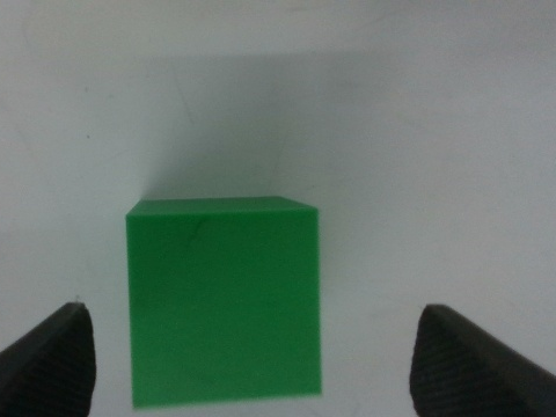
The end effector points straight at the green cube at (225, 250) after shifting 0.2 inches left and 0.5 inches up.
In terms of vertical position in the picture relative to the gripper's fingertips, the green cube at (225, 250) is further up.
